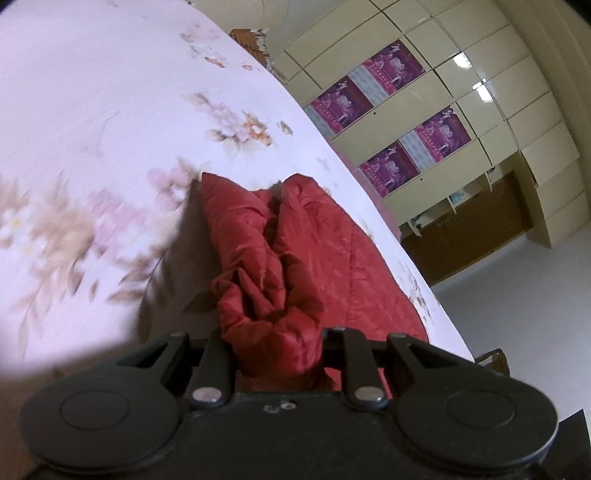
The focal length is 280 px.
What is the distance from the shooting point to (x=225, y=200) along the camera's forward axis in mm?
169

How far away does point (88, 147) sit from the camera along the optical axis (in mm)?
156

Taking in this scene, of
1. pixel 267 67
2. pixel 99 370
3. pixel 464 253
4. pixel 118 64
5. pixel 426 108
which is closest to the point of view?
pixel 99 370

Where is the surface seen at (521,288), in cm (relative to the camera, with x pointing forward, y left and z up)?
(224.5, -260.7, -42.0)

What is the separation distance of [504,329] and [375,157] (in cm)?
223.5

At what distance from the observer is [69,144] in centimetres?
14.3

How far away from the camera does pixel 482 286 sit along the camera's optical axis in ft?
9.243

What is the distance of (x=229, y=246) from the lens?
0.472 feet

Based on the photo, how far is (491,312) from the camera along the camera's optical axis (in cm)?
242.0

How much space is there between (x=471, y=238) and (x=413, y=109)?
1.886 m

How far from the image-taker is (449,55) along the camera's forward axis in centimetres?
168.2

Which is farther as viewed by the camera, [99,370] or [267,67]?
[267,67]

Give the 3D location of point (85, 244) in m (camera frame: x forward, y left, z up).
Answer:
(0.132, 0.125, 0.004)

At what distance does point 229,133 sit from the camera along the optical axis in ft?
1.049

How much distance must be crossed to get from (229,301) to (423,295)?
0.715 m

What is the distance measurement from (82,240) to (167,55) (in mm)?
346

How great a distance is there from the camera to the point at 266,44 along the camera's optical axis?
1.772 m

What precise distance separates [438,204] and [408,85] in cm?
149.5

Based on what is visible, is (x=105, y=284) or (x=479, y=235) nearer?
(x=105, y=284)

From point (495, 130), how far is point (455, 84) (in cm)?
58.6

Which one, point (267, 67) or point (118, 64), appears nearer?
point (118, 64)

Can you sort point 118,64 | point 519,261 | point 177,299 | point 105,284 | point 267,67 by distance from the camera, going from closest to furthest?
point 105,284
point 177,299
point 118,64
point 267,67
point 519,261

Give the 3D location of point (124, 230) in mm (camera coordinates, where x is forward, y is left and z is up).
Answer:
(159, 111, 14)
